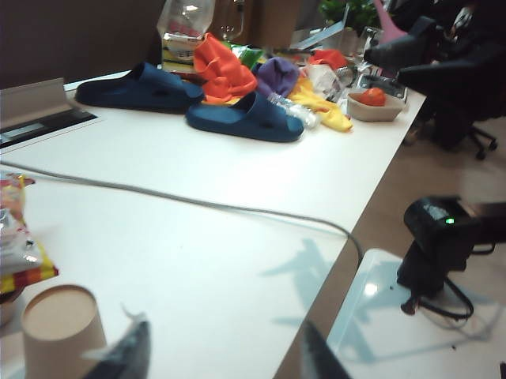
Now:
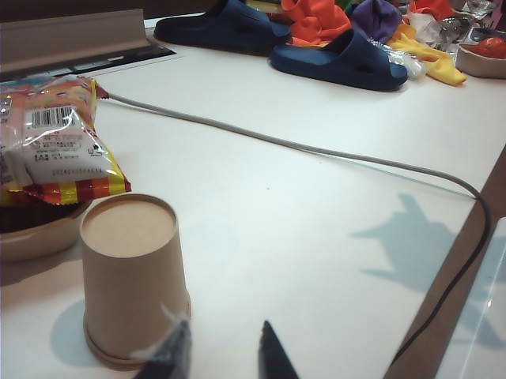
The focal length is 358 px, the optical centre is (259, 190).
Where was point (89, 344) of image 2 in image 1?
out of view
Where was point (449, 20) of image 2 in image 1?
[342, 69]
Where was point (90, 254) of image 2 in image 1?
[30, 340]
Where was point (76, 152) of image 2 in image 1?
[12, 250]
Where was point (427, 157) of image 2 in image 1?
[314, 203]
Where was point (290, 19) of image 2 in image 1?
[203, 78]
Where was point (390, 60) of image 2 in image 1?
[289, 115]
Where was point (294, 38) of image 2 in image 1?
[207, 96]
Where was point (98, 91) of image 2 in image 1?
[26, 182]
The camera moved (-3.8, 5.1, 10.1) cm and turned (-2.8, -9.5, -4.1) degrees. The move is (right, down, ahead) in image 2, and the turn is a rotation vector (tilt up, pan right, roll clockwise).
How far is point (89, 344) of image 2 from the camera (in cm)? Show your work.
In image 1: out of view, so can't triangulate
Depth ≈ 24.5 cm
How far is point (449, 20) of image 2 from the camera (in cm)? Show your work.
In image 1: (342, 69)
Lens distortion: small
With the camera's turn undone = (342, 69) rotated by (2.8, 9.5, 4.1) degrees = (420, 50)
Shift in y = 50 − 20 = 30 px
Pixels from centre = 50 − 190 = -140 px
Depth = (focal length × move down − pixels from centre × move ahead) / shift = (358 × 5.1 − (-140) × 10.1) / 30 = (1825.8 − (-1414)) / 30 = 3239.8 / 30 = 108.0 cm
